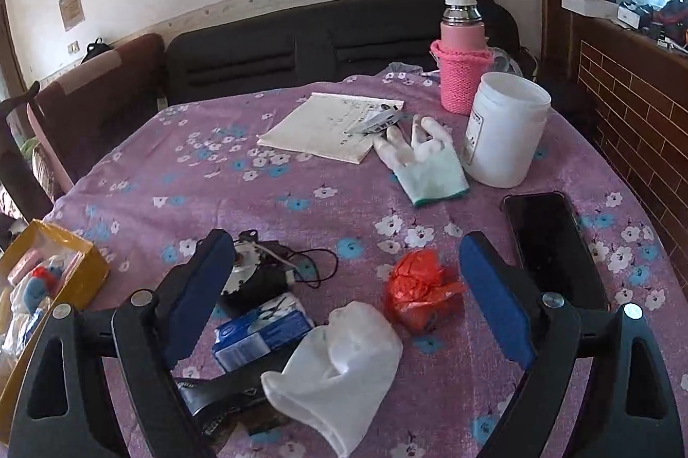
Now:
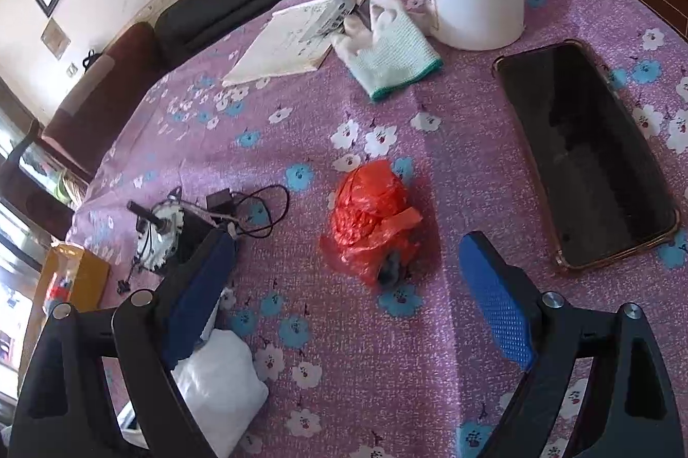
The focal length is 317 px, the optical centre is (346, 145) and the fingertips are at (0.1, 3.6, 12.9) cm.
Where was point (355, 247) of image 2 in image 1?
[415, 302]
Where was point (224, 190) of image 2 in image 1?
[273, 241]
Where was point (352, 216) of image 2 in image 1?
[412, 283]
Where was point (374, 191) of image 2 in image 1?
[430, 269]
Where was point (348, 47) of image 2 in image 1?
[397, 156]
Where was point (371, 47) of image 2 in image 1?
[417, 163]
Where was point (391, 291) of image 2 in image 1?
[423, 337]
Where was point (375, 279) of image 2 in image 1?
[422, 327]
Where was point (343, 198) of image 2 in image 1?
[402, 270]
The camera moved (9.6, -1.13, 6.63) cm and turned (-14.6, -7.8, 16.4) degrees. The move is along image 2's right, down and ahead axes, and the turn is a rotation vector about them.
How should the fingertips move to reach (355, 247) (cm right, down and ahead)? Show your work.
In image 1: (415, 302)
Lens distortion: too large to triangulate
Depth by eye ≈ 14.6 cm
Right of the camera ≈ 0.4 cm
Down from the camera ≈ 4.9 cm
From the fingertips = (right, down, depth) - fingertips = (0.4, 4.9, 14.6) - (0.1, 3.6, 12.9) = (0.3, 1.3, 1.7) cm
Between the fingers? maybe
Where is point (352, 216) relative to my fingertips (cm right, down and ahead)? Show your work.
In image 1: (412, 283)
Lens distortion: too large to triangulate
Depth by eye ≈ 15.8 cm
Right of the camera = (x - centre x) * depth / focal length = (352 - 346) * 15.8 / 317 = 0.3 cm
Down from the camera = (y - centre y) * depth / focal length = (216 - 145) * 15.8 / 317 = 3.5 cm
From the fingertips = (right, down, depth) - fingertips = (0.3, 3.5, 15.8) - (0.1, 3.6, 12.9) = (0.2, -0.1, 2.9) cm
Between the fingers? no
